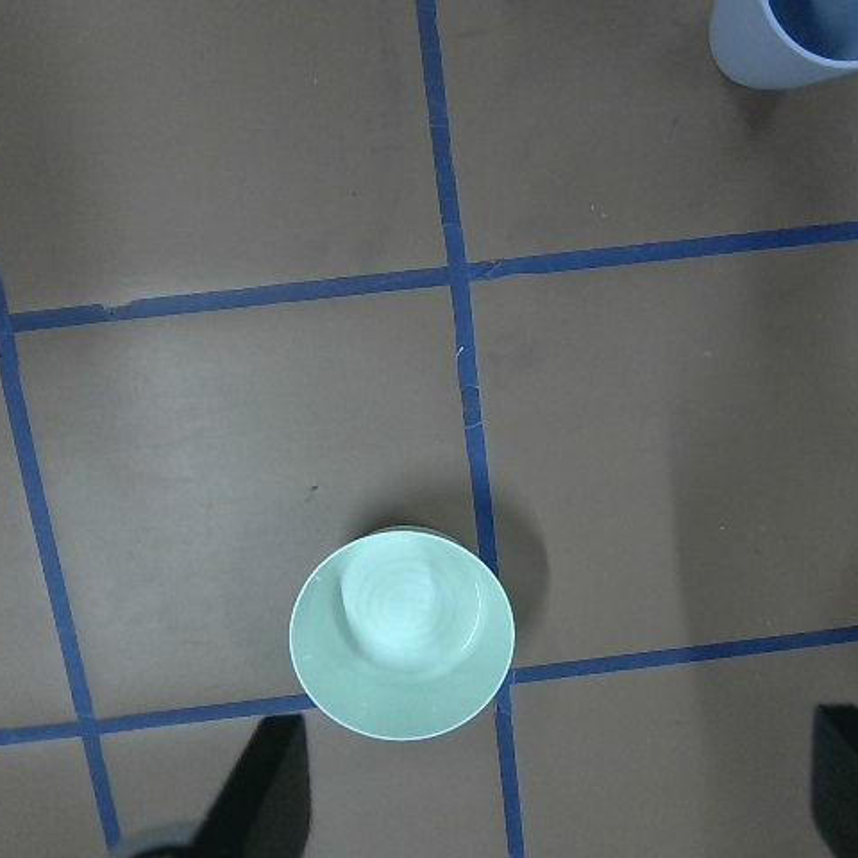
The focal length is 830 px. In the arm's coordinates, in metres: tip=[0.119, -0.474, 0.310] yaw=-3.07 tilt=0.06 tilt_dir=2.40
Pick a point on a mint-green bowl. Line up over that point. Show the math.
Mint-green bowl: at (403, 630)
Going straight down, the gripper lands at: (494, 458)
Offset right in the picture ≈ -0.055 m
Offset up in the picture ≈ -0.100 m
Picture right, in the arm's axes = (cos(yaw), sin(yaw)) = (cos(-3.07), sin(-3.07)) = (-0.997, -0.072)
Picture up, in the arm's axes = (-sin(yaw), cos(yaw)) = (0.072, -0.997)
Move = offset right × picture right + offset up × picture up = -0.055 × (-0.997, -0.072) + (-0.100) × (0.072, -0.997) = (0.048, 0.104) m
New position = tip + move = (0.119, -0.474) + (0.048, 0.104) = (0.167, -0.370) m
Distance to move = √(0.048² + 0.104²) = 0.115 m
Lined up before the move (within 0.02 m)? 0.115 ≥ 0.02, so no
